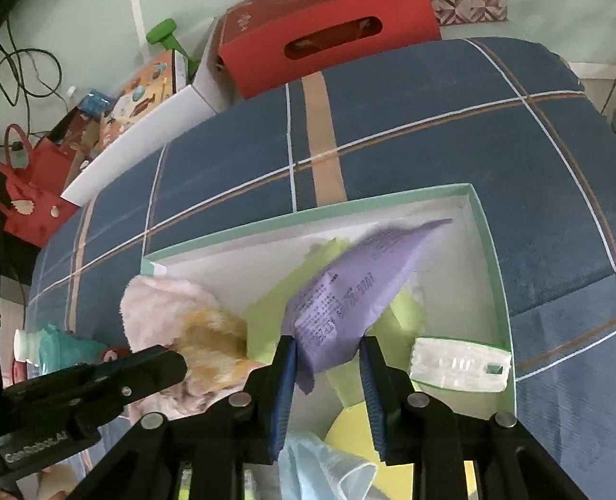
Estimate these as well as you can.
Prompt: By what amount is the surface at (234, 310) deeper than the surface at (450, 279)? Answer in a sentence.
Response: The gap is 5.6 cm.

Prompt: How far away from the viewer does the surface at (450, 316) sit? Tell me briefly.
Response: Around 17.2 cm.

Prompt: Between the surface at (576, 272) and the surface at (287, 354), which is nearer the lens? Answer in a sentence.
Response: The surface at (287, 354) is closer to the camera.

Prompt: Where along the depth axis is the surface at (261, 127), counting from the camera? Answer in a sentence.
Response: The camera is 30.8 cm from the surface at (261, 127).

